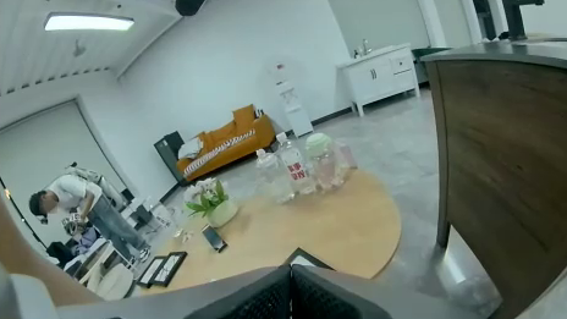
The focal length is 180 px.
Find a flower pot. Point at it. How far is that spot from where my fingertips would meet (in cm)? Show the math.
Where the fingertips would meet: pixel (282, 263), depth ≈ 10.7 cm
Flower pot: pixel (225, 212), depth ≈ 69.4 cm
Forward = object depth - fingertip depth = 69.4 - 10.7 = 58.7 cm
Right of the fingertips ≈ -26.3 cm
Down from the fingertips ≈ 8.6 cm
Total distance = sqrt(forward^2 + right^2 + down^2) = sqrt(58.7^2 + (-26.3)^2 + 8.6^2) = 64.9 cm
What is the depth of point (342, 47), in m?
2.47
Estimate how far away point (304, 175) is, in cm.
60.9
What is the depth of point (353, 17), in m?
2.31
